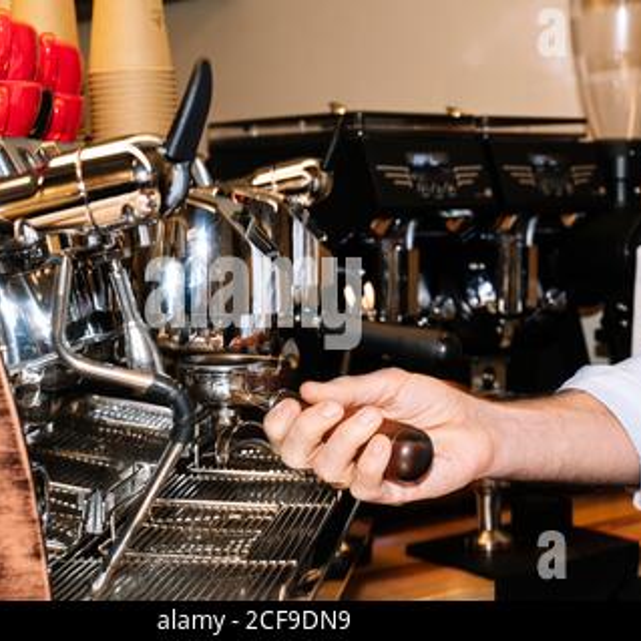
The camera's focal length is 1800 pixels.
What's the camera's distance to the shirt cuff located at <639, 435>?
131.7 cm

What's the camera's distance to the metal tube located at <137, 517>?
132.5 cm

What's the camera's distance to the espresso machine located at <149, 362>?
134.7 cm

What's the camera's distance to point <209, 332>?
137.1 cm

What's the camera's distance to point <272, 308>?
139.7 cm

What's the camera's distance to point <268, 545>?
136.5 cm

